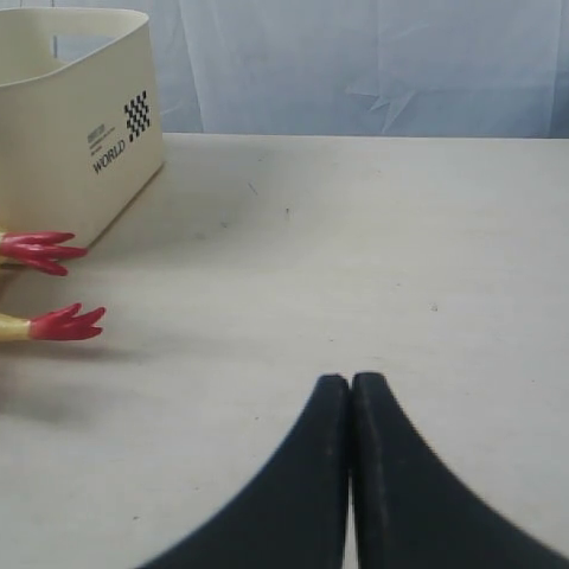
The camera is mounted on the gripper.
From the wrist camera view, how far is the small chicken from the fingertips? 28.8 cm.
